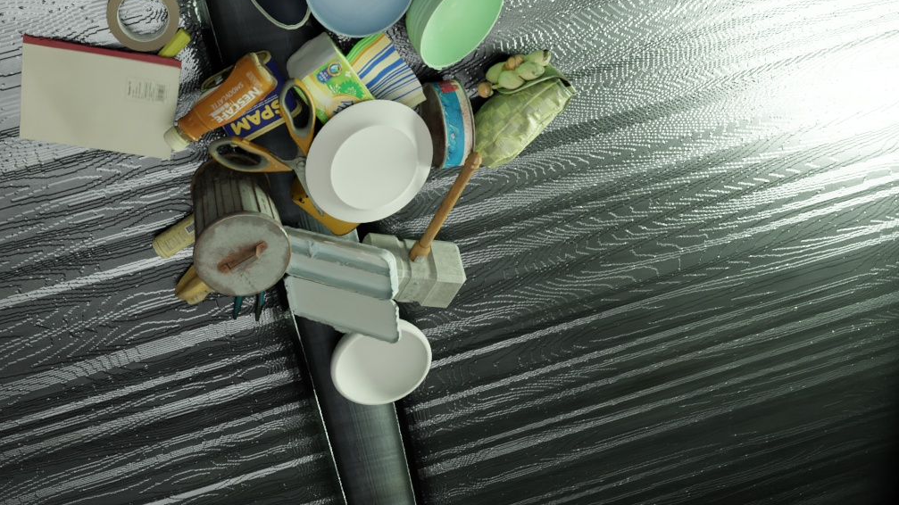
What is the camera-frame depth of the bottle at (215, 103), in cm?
109.2
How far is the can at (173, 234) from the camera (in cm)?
124.9
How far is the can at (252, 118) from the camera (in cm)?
115.7
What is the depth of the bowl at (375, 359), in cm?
142.1
